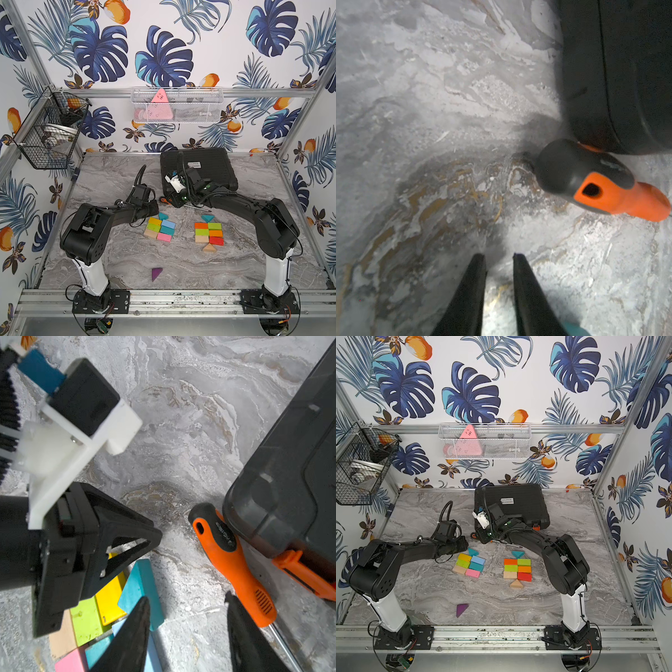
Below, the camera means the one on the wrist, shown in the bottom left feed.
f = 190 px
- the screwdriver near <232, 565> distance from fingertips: 7 cm
